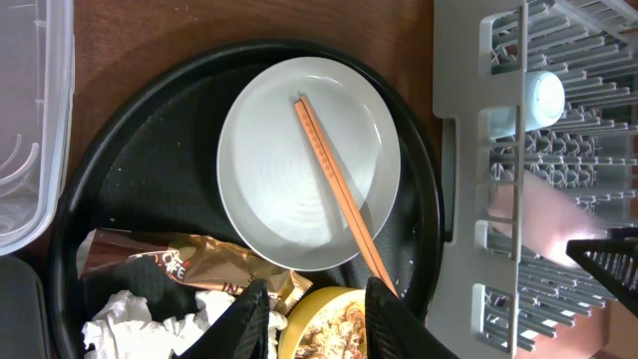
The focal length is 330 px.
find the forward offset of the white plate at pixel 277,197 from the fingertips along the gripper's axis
~7.0 inches.
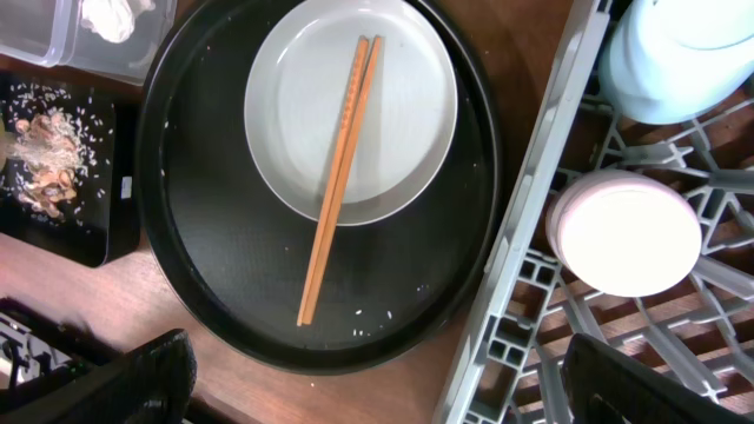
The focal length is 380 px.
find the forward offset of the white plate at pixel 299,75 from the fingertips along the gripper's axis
~11.2 inches.
